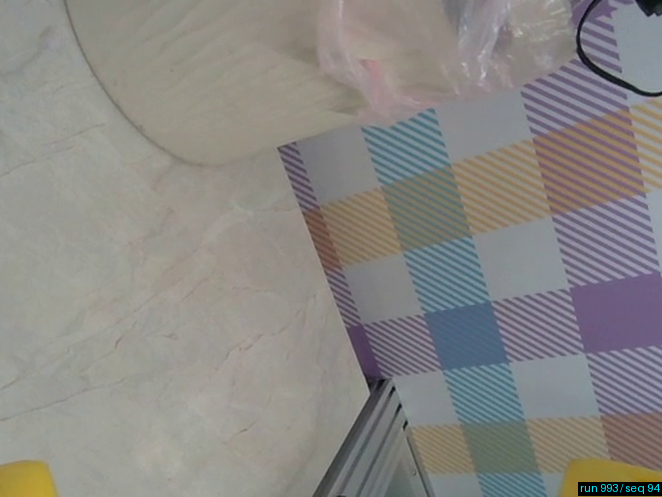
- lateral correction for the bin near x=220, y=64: left
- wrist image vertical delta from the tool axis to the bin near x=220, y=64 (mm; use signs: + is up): 65
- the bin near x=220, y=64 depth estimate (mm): 333
